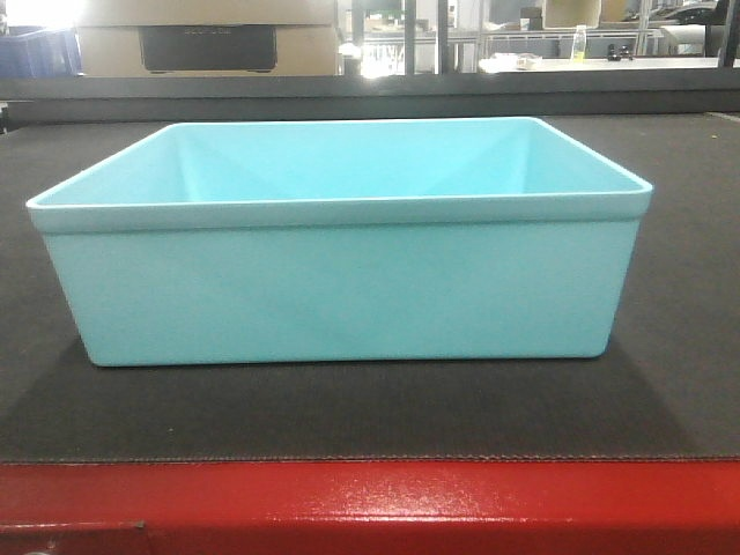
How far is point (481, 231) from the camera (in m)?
0.29
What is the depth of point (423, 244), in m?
0.30
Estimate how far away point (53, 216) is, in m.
0.28
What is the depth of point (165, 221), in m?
0.29
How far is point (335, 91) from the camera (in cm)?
105.6
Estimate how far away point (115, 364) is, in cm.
32.9
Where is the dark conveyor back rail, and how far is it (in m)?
(622, 93), 1.041 m
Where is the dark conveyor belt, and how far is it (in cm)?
(665, 386), 30.2 cm
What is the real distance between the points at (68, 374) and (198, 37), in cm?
90.5
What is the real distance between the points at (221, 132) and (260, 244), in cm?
24.5
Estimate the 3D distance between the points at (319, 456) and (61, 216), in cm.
17.5
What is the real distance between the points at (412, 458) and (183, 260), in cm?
15.4
